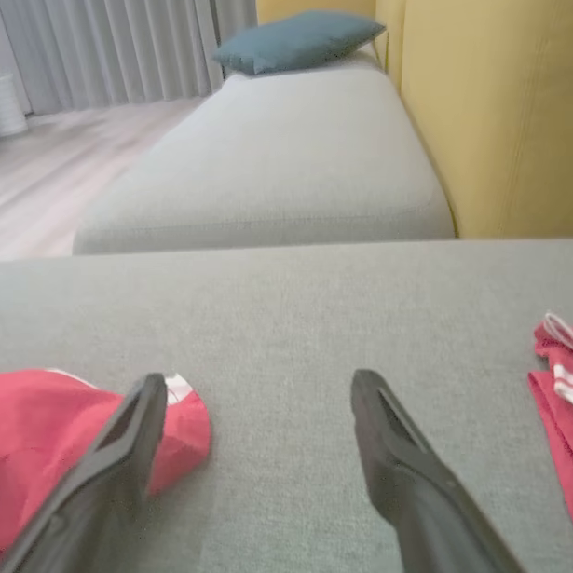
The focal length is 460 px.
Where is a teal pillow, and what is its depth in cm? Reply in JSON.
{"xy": [307, 40], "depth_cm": 147.0}
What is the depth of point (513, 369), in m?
0.27
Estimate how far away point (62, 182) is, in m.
2.10
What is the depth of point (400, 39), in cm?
134.3
